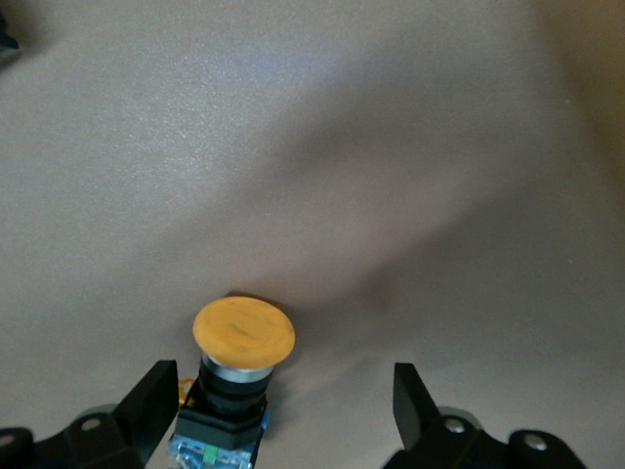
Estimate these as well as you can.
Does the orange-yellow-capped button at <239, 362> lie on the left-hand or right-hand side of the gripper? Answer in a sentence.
I'm going with left.
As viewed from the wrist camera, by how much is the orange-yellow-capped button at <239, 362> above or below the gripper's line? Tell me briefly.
Estimate: 1.9 cm up.
